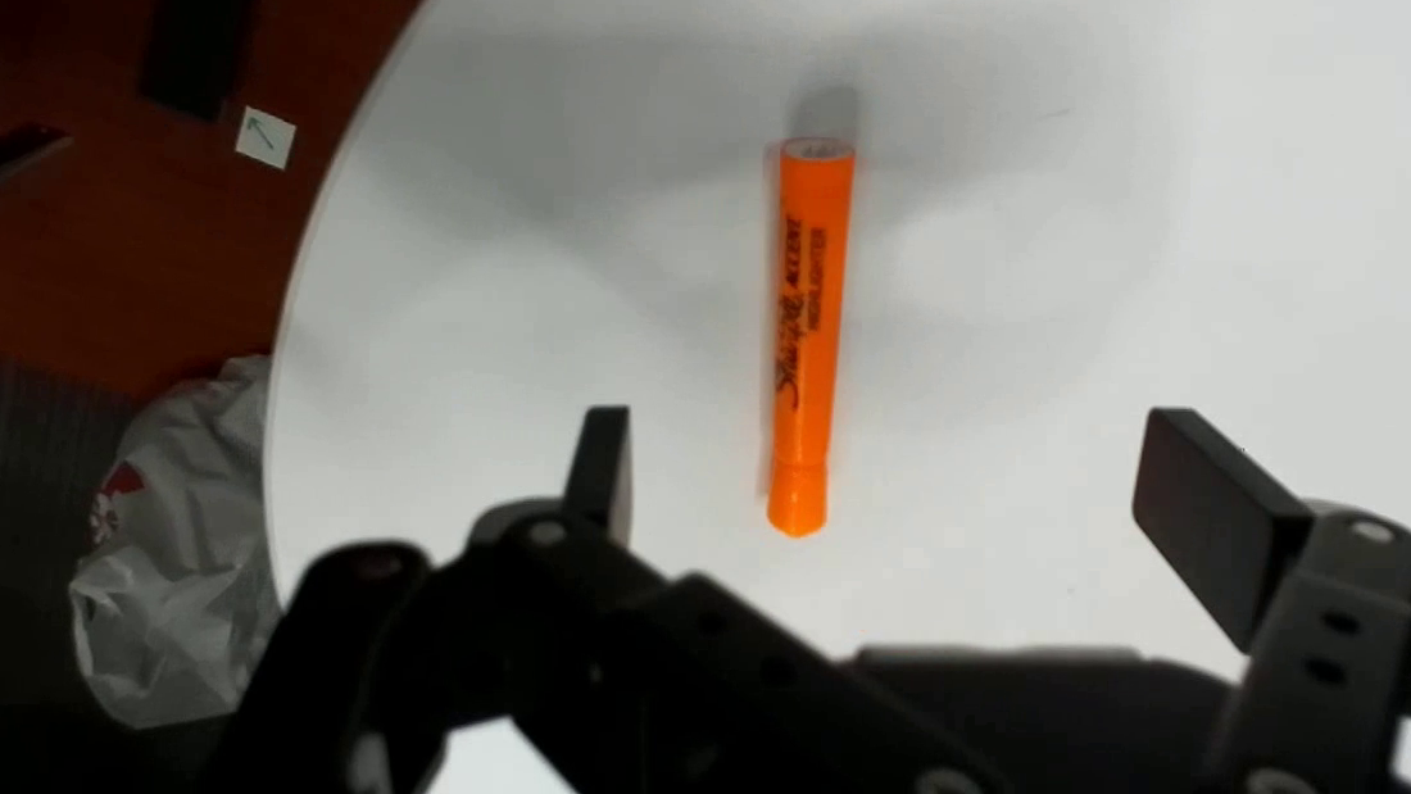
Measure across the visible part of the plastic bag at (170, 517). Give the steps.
True size ~ 32.9 cm
Endpoints: (165, 394), (179, 723)
Apparent size = sqrt((179 - 165)**2 + (723 - 394)**2) = 329 px
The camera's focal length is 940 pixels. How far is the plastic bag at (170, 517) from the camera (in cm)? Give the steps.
Distance = focal length * true size / apparent size = 940 * 32.9 / 329 = 94.0 cm
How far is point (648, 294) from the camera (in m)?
0.257
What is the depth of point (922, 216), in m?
0.249
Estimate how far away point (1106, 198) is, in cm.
24.9
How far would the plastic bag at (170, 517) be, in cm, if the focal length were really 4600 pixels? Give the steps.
Distance = focal length * true size / apparent size = 4600 * 32.9 / 329 = 460.0 cm
